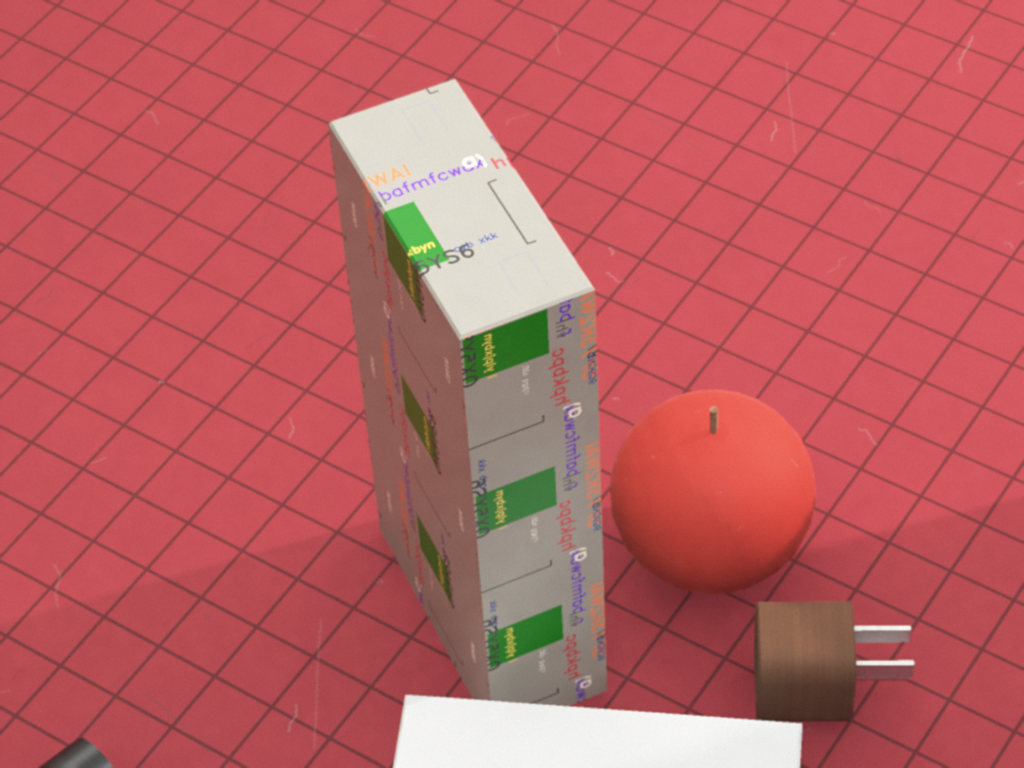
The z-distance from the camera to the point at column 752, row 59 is 103.6 centimetres.
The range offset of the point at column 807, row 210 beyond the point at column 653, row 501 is 14.3 centimetres.
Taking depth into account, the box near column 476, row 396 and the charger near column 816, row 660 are 15.8 centimetres apart.
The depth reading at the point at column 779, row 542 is 84.4 centimetres.
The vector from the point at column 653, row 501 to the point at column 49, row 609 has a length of 19.8 centimetres.
